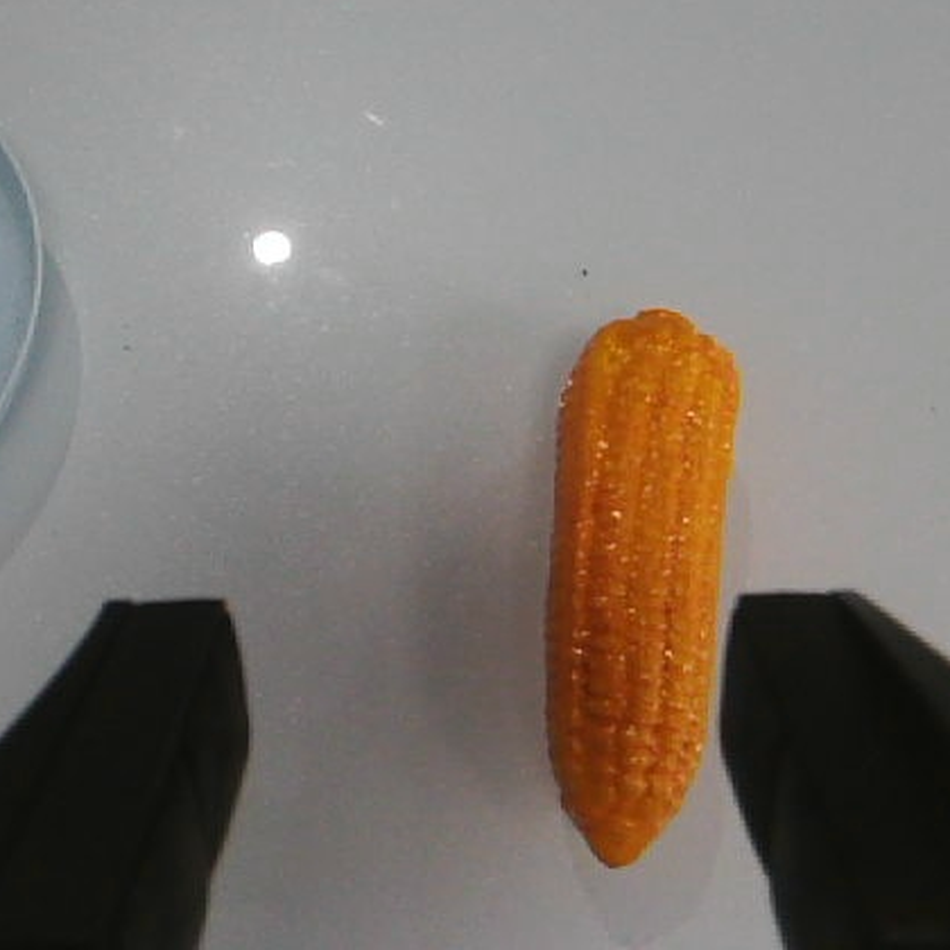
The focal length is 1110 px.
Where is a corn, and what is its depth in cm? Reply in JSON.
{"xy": [641, 577], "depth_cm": 26.6}
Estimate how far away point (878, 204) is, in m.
0.360
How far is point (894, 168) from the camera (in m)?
0.366
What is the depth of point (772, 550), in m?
0.312
